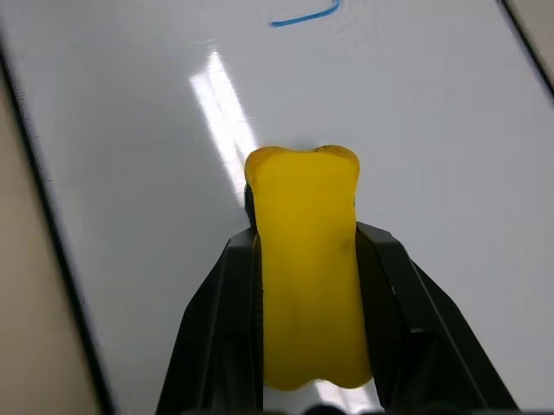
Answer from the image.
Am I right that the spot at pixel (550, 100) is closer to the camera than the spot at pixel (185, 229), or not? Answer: No.
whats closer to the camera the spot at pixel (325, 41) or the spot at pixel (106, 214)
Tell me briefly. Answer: The spot at pixel (106, 214) is closer.
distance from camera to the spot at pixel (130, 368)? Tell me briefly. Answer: Depth: 11.0 cm.
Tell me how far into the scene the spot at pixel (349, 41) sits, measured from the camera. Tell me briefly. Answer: About 14.1 cm from the camera.
